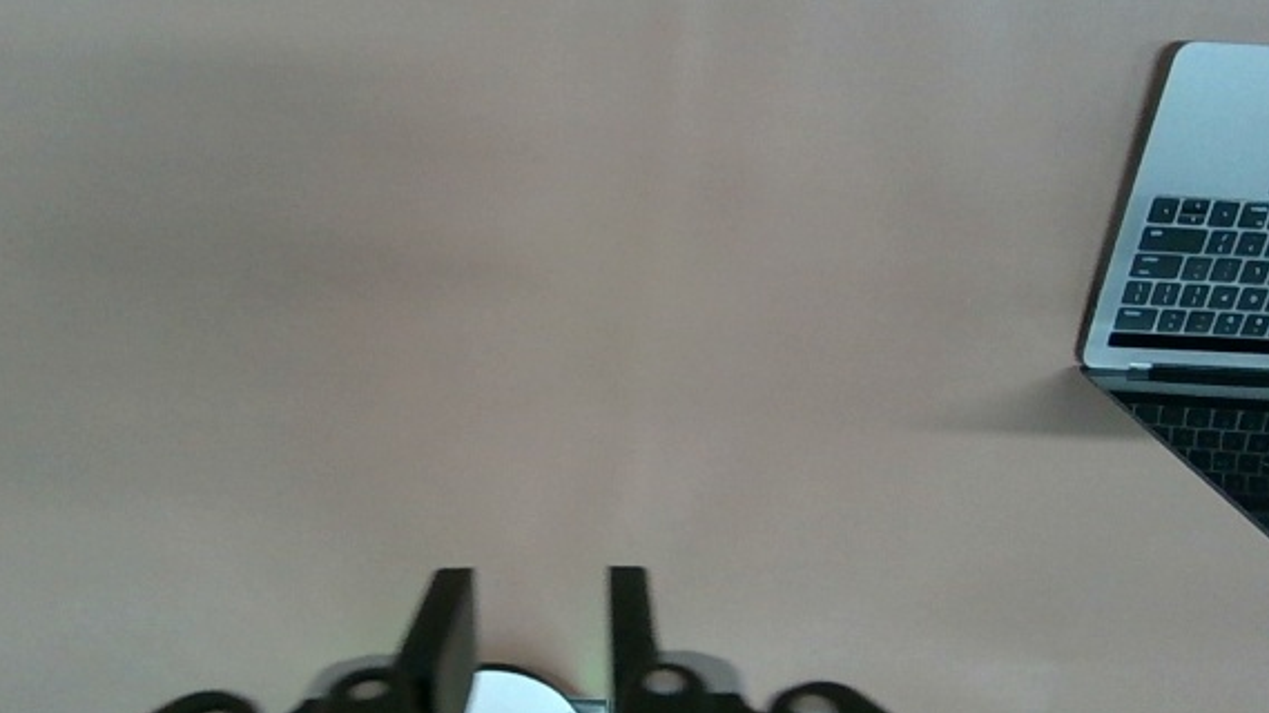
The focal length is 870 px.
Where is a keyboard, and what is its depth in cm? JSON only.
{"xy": [1216, 270], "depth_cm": 54.2}
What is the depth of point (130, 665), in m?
0.68
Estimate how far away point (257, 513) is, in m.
0.62
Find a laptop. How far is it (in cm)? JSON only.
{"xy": [1192, 337], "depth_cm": 56.1}
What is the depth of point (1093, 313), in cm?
55.5
